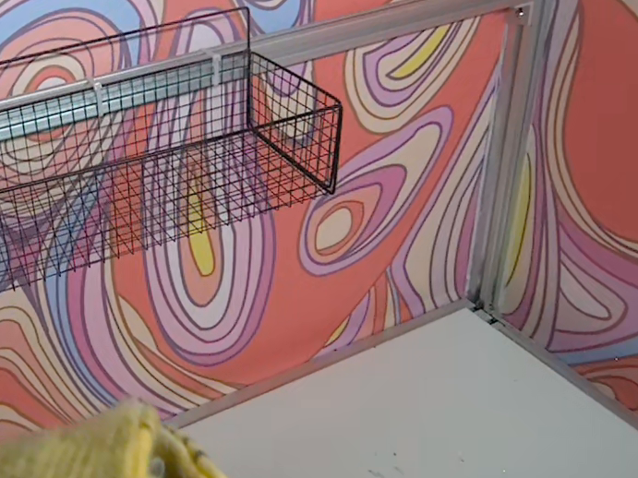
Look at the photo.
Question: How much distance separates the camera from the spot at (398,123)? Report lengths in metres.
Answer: The spot at (398,123) is at a depth of 0.885 metres.

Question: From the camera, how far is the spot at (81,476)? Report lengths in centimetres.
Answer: The spot at (81,476) lies at roughly 8.0 centimetres from the camera.

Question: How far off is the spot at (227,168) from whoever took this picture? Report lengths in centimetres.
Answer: The z-distance from the camera to the spot at (227,168) is 75.1 centimetres.

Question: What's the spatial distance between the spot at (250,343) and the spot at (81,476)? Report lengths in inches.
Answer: The spot at (250,343) and the spot at (81,476) are 32.9 inches apart.

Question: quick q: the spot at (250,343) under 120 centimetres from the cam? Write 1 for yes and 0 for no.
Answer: 1

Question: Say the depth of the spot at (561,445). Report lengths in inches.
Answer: From the lens, the spot at (561,445) is about 35.3 inches away.

